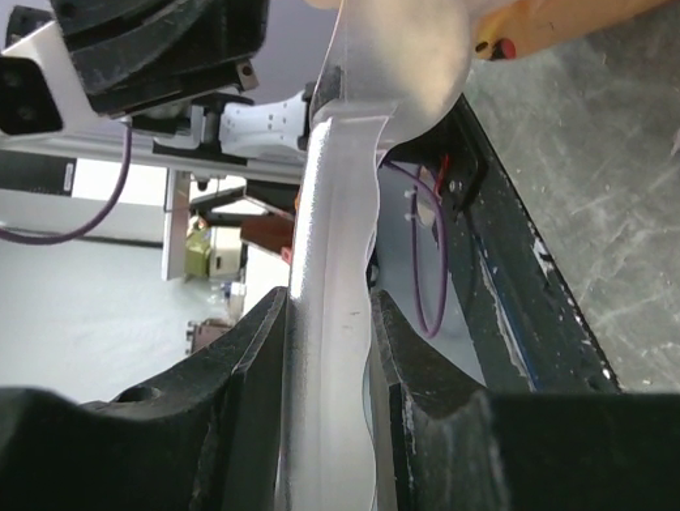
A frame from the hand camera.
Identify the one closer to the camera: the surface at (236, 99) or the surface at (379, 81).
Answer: the surface at (379, 81)
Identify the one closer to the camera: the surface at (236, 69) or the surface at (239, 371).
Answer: the surface at (239, 371)
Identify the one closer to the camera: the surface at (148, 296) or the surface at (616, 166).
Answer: the surface at (616, 166)
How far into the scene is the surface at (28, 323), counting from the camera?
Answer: 2808 mm
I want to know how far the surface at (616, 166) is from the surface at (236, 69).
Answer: 228 mm
